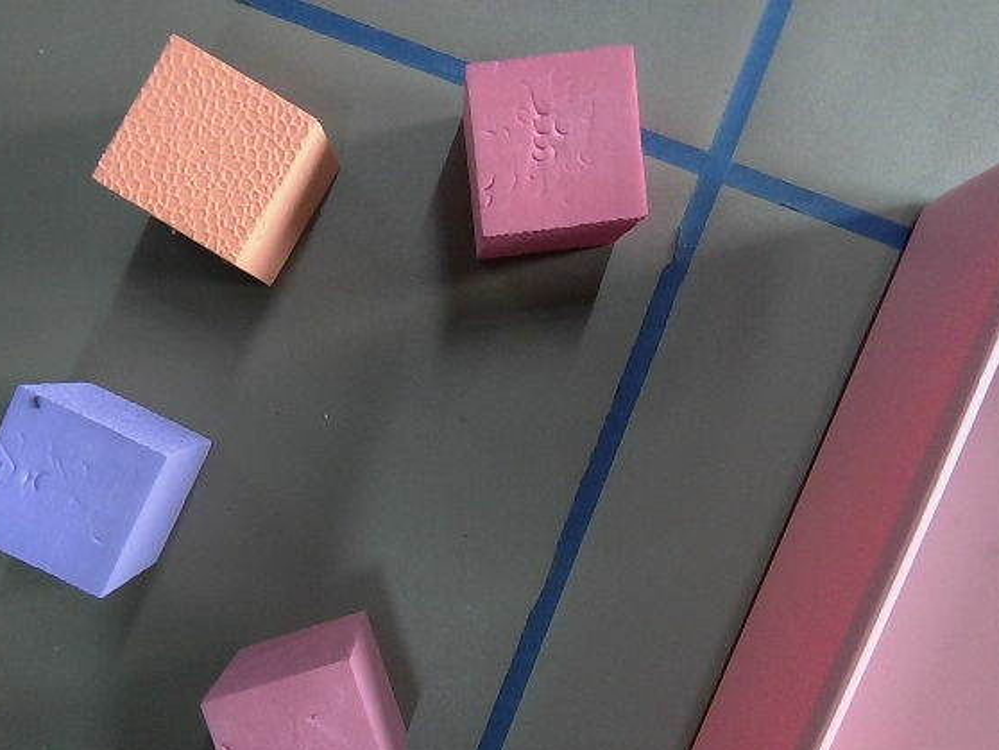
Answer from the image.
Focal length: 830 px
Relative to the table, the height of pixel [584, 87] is 57 mm.
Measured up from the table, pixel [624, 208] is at 57 mm.
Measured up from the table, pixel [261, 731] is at 57 mm.
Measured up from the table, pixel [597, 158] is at 57 mm.
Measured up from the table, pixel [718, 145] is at 0 mm.
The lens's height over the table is 359 mm.
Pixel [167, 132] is 60 mm above the table.
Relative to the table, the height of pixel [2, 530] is 59 mm.
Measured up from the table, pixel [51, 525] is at 58 mm.
